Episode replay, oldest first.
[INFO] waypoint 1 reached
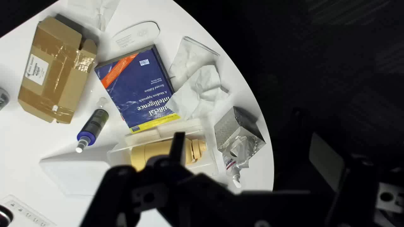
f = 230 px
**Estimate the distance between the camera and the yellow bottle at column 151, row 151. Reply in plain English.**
In camera coordinates, the yellow bottle at column 151, row 151 has a depth of 79.7cm.

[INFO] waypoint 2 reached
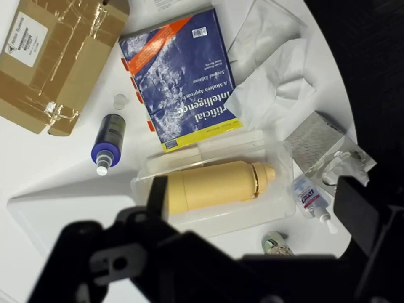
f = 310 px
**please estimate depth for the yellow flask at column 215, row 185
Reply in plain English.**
Seen from the camera, the yellow flask at column 215, row 185 lies at a depth of 68.4cm.

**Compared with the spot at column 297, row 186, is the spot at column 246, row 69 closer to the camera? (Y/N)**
Y.

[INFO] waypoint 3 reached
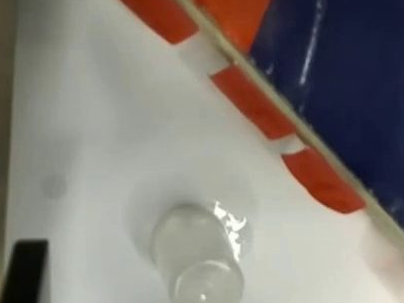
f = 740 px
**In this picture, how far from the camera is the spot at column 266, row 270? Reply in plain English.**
The spot at column 266, row 270 has a depth from the camera of 25.2cm.

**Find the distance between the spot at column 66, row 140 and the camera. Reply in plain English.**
The range from the camera to the spot at column 66, row 140 is 22.1cm.

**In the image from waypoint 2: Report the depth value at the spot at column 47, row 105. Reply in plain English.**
The image puts the spot at column 47, row 105 at a depth of 55.8cm.

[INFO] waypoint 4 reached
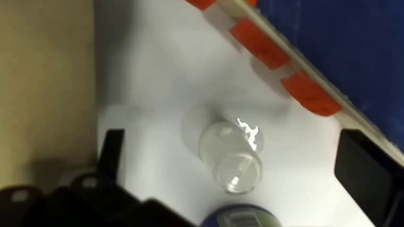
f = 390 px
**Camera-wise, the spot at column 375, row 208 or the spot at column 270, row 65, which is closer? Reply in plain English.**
Between the spot at column 270, row 65 and the spot at column 375, row 208, the nearer to the camera turns out to be the spot at column 375, row 208.

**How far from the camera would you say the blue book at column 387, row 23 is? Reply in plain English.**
The camera is separated from the blue book at column 387, row 23 by 15.7cm.

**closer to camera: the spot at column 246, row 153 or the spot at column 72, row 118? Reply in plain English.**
Between the spot at column 246, row 153 and the spot at column 72, row 118, the one that comes first in depth is the spot at column 72, row 118.

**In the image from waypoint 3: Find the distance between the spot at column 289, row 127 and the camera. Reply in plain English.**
Measured from the camera, the spot at column 289, row 127 is 20.6cm away.

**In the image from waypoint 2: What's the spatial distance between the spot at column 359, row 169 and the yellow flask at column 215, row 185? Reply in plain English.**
The actual distance between the spot at column 359, row 169 and the yellow flask at column 215, row 185 is close to 29.6cm.

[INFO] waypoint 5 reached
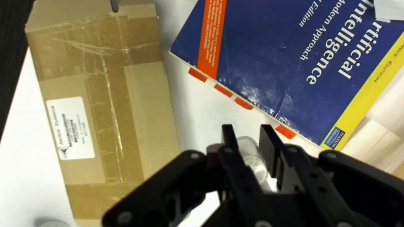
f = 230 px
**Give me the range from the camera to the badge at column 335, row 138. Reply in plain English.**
Seen from the camera, the badge at column 335, row 138 lies at a depth of 28.7cm.

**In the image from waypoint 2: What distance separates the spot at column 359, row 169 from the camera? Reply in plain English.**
The distance between the lens and the spot at column 359, row 169 is 63.5cm.

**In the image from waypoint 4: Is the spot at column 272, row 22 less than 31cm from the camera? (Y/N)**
Y.

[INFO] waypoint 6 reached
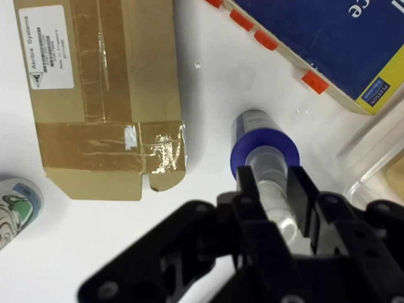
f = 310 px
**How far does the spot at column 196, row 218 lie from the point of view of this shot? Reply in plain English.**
The spot at column 196, row 218 is at a depth of 11.3cm.

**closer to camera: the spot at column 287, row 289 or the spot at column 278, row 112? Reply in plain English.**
Comparing the spot at column 287, row 289 and the spot at column 278, row 112, the smaller distance from the camera belongs to the spot at column 287, row 289.

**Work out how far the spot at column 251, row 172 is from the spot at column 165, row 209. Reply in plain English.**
As the crow flies, the spot at column 251, row 172 to the spot at column 165, row 209 is 25.0cm.

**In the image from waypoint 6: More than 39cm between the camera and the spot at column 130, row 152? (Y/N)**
N.

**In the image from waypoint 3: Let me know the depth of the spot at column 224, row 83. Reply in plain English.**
The depth of the spot at column 224, row 83 is 20.4cm.

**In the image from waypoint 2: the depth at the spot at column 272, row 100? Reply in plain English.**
Along the camera's viewing axis, the spot at column 272, row 100 is 65.4cm out.

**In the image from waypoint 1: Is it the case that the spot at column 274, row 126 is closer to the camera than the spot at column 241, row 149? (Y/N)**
N.

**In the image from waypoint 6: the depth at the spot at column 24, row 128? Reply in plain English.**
The spot at column 24, row 128 is at a depth of 37.5cm.

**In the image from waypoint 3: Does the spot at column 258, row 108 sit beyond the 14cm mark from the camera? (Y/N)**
Y.

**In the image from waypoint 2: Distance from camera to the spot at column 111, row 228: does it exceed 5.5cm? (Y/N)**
Y.

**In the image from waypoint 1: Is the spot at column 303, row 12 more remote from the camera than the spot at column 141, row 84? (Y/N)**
Y.

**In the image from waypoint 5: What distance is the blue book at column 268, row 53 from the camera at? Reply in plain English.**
Measured from the camera, the blue book at column 268, row 53 is 27.5cm away.

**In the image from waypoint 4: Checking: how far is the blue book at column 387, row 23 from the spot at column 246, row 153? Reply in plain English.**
Straight-line distance, the blue book at column 387, row 23 to the spot at column 246, row 153: 8.5cm.

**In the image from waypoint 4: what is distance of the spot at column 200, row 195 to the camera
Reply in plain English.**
Relative to the camera, the spot at column 200, row 195 sits at a depth of 20.8cm.

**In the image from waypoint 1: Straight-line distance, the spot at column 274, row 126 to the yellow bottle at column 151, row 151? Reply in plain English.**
The 3D distance between the spot at column 274, row 126 and the yellow bottle at column 151, row 151 comes to 143.1cm.

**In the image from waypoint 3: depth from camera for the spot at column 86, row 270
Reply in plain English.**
Relative to the camera, the spot at column 86, row 270 sits at a depth of 23.7cm.

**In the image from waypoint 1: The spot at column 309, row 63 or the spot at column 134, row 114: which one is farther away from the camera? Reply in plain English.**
When the spot at column 309, row 63 and the spot at column 134, row 114 are compared by camera distance, the farther is the spot at column 309, row 63.

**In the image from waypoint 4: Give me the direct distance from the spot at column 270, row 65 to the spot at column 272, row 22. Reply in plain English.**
From the spot at column 270, row 65 to the spot at column 272, row 22 it is 2.7cm.

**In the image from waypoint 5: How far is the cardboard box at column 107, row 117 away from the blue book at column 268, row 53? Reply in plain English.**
Measured in 3D, the distance from the cardboard box at column 107, row 117 to the blue book at column 268, row 53 is 20.2cm.

